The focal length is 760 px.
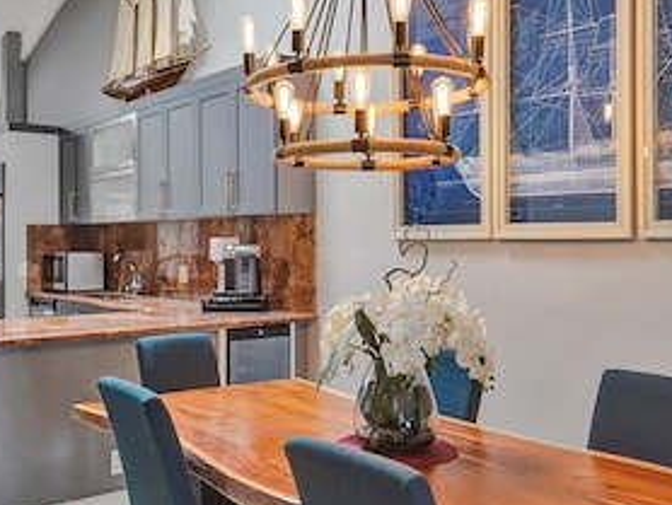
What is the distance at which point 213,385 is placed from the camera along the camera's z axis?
2.97 m

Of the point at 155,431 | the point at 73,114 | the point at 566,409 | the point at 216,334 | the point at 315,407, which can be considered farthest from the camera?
the point at 73,114

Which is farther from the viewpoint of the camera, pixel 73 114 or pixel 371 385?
pixel 73 114

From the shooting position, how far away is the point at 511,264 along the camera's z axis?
10.7ft

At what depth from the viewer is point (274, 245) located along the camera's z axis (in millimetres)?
4571

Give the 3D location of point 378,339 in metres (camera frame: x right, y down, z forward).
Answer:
(0.10, 0.22, 1.89)

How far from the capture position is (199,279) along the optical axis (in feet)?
17.7

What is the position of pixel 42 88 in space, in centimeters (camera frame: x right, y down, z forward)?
(-287, -159, 716)

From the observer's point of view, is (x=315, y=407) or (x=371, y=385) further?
(x=315, y=407)

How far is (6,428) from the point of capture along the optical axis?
3107mm

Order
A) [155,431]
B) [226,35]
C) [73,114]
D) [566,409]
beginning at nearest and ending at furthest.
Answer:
[155,431], [566,409], [226,35], [73,114]

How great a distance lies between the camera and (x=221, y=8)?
194 inches

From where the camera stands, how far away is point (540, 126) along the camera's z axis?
3154 millimetres

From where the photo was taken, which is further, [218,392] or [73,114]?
[73,114]

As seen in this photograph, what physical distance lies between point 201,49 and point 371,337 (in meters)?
3.69

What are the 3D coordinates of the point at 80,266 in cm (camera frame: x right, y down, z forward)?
(-216, 13, 620)

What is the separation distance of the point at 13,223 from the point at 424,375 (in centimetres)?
516

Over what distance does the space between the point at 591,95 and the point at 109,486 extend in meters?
2.67

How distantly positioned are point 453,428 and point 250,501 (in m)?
0.76

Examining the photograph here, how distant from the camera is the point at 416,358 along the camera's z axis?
5.98 ft

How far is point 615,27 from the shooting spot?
289cm

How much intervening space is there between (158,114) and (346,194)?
1.72 metres

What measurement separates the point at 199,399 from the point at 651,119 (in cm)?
187
